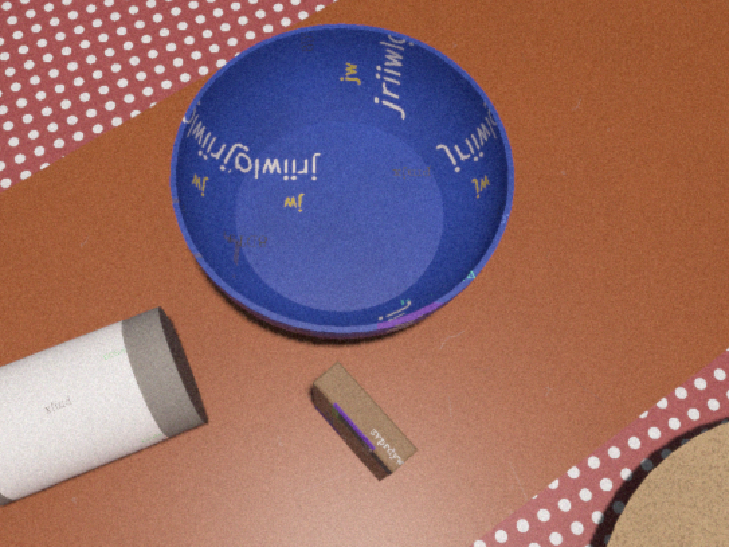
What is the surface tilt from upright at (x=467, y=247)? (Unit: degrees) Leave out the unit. 31
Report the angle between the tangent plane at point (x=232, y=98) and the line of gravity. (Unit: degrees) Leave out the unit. 16
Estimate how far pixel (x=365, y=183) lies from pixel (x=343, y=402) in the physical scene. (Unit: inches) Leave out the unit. 5.0
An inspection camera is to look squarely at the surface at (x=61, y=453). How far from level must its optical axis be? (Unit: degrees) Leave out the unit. 40
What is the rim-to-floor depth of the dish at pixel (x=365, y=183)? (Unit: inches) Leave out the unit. 1.7
